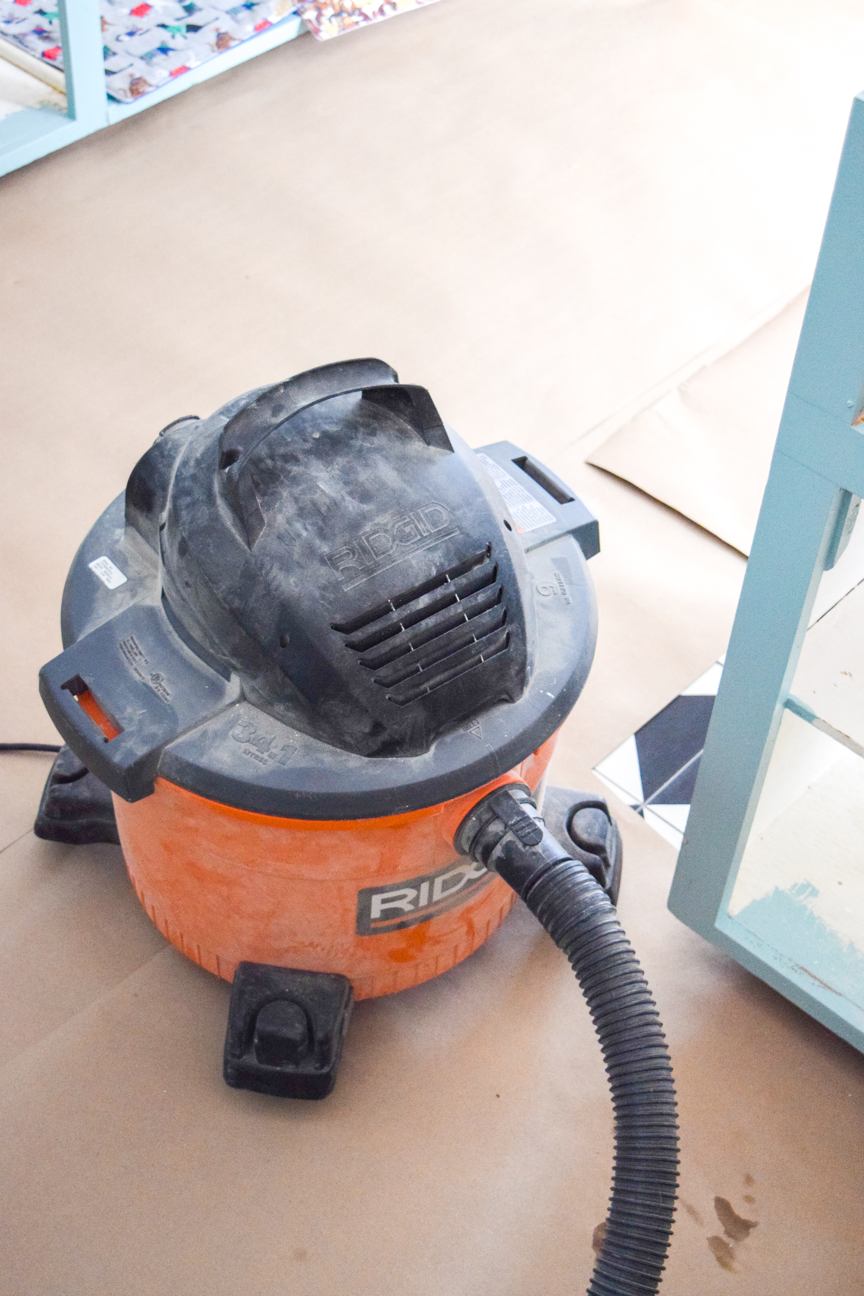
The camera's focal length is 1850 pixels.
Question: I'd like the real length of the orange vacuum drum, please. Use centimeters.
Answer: 33

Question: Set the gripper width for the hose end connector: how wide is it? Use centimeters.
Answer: 7

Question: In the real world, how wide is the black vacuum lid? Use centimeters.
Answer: 46

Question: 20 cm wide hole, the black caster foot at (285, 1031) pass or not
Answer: yes

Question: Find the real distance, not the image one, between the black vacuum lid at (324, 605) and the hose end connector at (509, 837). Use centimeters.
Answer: 25

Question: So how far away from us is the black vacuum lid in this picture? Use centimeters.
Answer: 146

